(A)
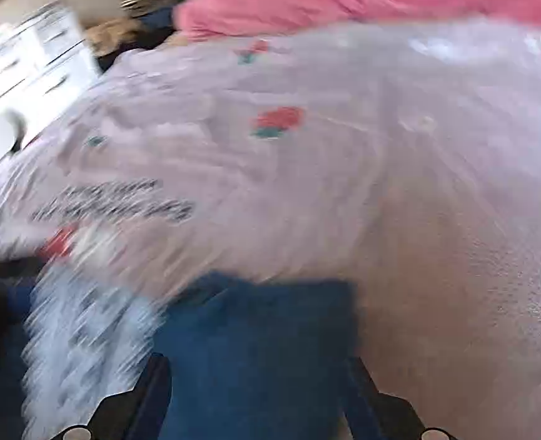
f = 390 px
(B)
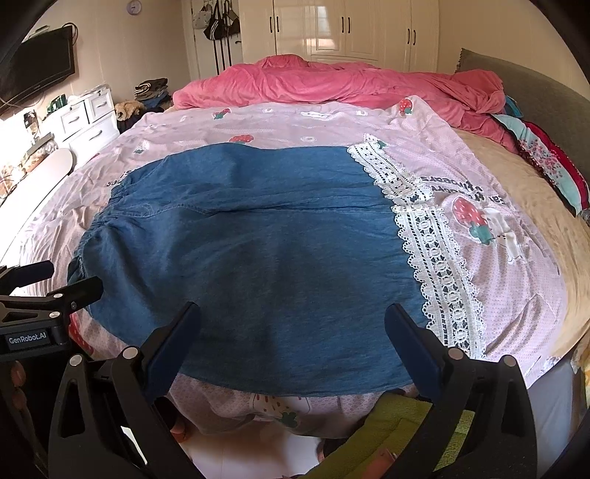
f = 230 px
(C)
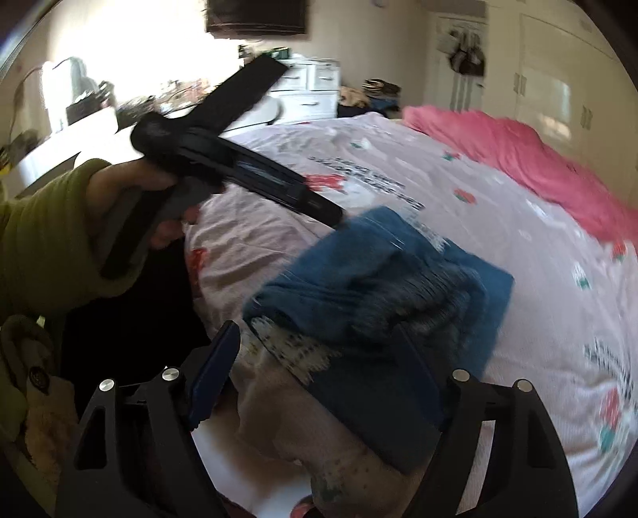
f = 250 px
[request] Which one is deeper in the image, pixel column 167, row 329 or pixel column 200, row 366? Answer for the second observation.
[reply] pixel column 200, row 366
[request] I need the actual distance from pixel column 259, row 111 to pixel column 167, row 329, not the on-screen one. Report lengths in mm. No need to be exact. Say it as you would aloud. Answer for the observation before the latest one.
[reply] six hundred seventy-nine millimetres
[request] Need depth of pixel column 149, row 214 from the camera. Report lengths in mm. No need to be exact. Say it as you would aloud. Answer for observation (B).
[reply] two hundred fifty-seven millimetres
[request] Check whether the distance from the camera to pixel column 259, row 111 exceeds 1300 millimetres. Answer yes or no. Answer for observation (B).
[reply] no
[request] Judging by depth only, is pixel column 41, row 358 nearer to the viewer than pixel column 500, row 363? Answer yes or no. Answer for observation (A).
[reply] no
